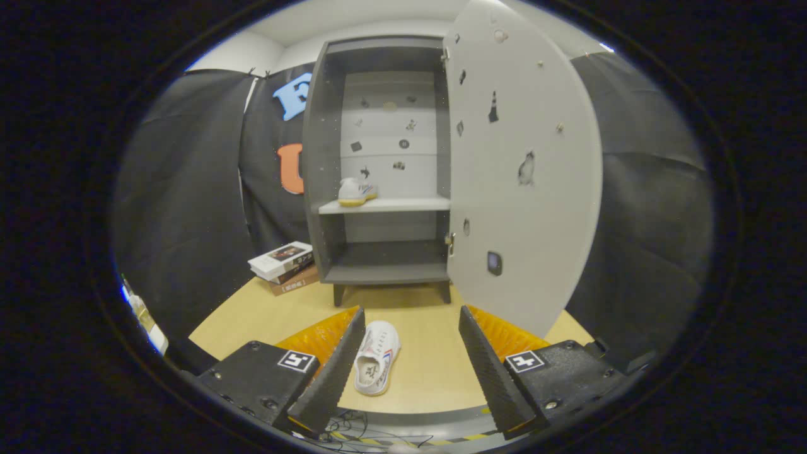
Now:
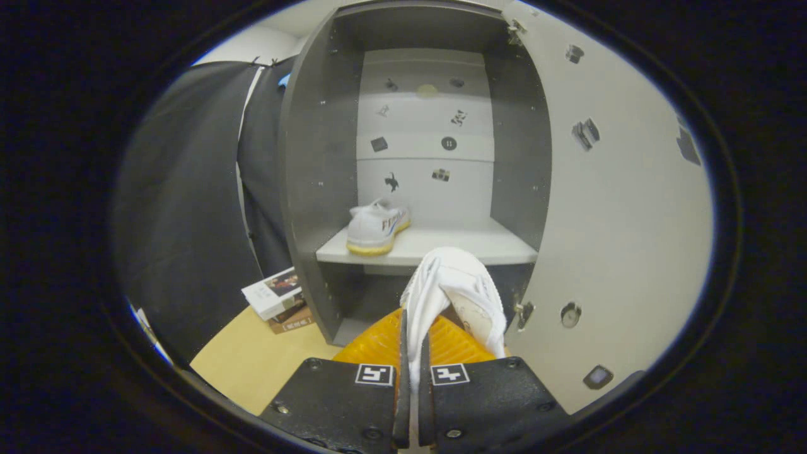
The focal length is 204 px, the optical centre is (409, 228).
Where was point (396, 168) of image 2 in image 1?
[368, 162]
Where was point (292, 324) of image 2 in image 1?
[290, 285]
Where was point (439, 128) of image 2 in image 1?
[397, 133]
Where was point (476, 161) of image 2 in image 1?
[423, 155]
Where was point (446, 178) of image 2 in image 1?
[403, 167]
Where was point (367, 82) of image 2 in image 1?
[347, 101]
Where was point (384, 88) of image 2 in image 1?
[359, 105]
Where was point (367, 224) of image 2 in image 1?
[350, 187]
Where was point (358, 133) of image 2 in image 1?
[341, 138]
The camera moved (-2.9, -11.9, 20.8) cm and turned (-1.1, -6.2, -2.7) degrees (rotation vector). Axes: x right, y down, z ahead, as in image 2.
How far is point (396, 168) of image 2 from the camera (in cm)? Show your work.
Same point in image 1: (368, 162)
Lens distortion: too large to triangulate
Depth ≈ 48.0 cm
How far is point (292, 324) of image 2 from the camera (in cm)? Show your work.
Same point in image 1: (290, 285)
Lens distortion: too large to triangulate
Depth ≈ 45.4 cm
